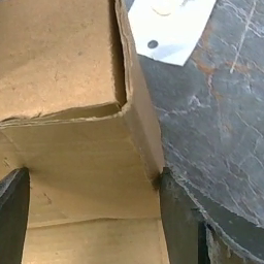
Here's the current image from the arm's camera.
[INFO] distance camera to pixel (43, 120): 111 millimetres.
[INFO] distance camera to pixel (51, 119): 111 millimetres.
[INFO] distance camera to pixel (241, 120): 197 millimetres.
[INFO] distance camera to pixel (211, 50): 216 millimetres.
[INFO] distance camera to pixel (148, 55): 221 millimetres.
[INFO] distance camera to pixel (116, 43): 119 millimetres.
